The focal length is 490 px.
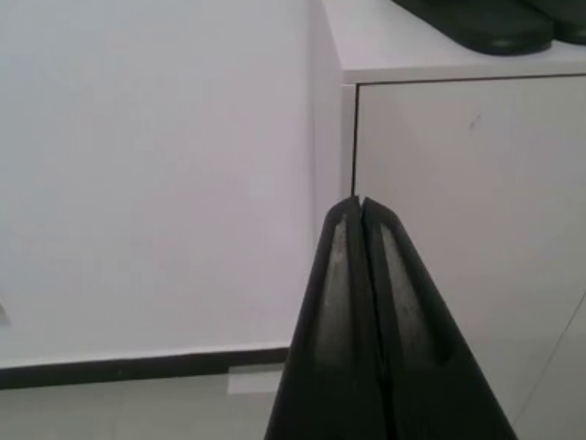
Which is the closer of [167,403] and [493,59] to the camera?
[493,59]

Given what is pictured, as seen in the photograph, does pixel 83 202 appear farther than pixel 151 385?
No

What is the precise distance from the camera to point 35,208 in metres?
0.76

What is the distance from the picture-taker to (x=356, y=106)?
35.0cm

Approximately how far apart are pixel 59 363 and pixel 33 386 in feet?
0.31

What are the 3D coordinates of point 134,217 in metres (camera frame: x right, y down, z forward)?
(-0.247, -0.003, 0.781)

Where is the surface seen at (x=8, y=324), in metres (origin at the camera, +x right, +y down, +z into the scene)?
(-0.526, 0.194, 0.923)

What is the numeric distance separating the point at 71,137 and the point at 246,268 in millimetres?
346

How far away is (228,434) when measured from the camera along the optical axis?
0.96 m

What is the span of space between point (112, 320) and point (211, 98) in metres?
0.50

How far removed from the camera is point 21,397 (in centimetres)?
102.5

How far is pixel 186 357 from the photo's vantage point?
1.01 meters

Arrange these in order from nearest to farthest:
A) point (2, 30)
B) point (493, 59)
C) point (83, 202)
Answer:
point (493, 59)
point (2, 30)
point (83, 202)

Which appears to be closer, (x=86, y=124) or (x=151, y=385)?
(x=86, y=124)

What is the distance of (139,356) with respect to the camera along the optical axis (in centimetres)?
100.3

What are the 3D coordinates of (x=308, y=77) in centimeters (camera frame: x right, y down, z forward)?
(1.9, -17.8, 61.8)

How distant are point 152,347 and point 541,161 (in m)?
0.83

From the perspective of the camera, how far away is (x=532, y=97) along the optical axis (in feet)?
1.17

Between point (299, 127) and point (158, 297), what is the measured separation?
42.4 cm

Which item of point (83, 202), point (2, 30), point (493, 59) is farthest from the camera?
point (83, 202)

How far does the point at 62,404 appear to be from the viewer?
1.01 metres

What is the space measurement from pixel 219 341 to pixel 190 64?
56.9 centimetres

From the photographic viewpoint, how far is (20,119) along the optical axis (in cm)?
66.9
